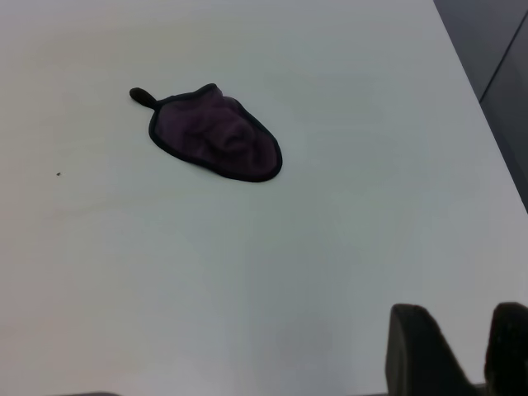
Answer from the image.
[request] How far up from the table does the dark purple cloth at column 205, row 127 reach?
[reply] 32 mm
